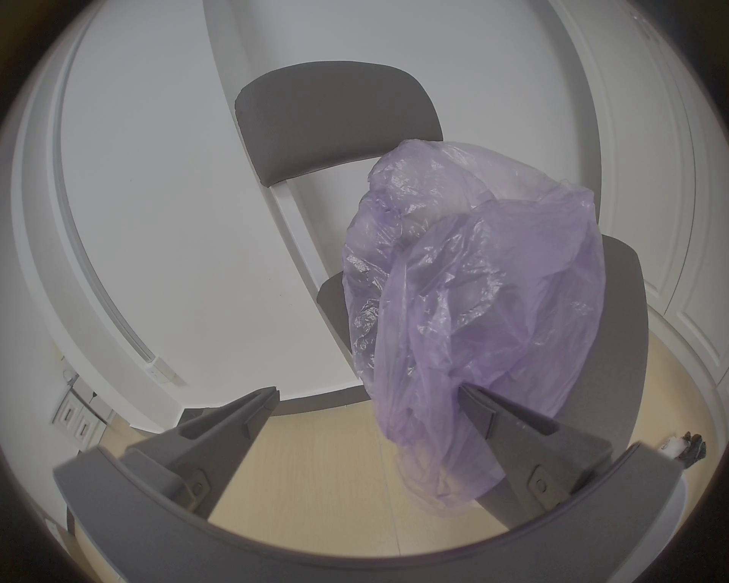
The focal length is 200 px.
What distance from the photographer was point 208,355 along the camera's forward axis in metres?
0.43

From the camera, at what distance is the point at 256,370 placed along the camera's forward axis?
1.529 feet

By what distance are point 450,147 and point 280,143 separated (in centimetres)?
22.5

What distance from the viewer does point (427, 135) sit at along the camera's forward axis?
323 mm

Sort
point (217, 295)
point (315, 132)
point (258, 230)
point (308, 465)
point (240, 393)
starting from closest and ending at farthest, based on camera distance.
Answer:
point (315, 132), point (258, 230), point (217, 295), point (308, 465), point (240, 393)

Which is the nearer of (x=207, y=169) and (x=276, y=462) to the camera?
(x=207, y=169)

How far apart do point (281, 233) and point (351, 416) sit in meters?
0.54

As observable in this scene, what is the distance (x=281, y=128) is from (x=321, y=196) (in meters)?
0.32

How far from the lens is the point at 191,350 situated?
16.58 inches

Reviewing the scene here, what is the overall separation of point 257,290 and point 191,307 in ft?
0.62

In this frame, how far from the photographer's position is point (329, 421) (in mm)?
538

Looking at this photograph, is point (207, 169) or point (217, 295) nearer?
point (207, 169)

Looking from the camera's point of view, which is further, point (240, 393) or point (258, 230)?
point (240, 393)

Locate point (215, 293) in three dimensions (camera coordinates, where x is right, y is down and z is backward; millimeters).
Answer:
(-311, 4, -352)

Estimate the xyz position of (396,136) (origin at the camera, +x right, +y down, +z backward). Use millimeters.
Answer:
(60, -283, -296)

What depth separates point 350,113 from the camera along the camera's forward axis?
25.0 cm

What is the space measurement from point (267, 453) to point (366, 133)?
0.86 metres

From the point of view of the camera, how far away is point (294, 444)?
19.35 inches

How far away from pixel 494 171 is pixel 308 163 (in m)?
0.25

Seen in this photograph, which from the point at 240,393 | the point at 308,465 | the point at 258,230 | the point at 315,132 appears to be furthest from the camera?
the point at 240,393

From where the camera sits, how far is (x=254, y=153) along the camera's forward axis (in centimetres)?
22.1

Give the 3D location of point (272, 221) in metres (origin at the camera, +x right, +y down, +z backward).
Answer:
(-0.153, -0.118, -0.301)

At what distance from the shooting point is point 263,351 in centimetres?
43.6
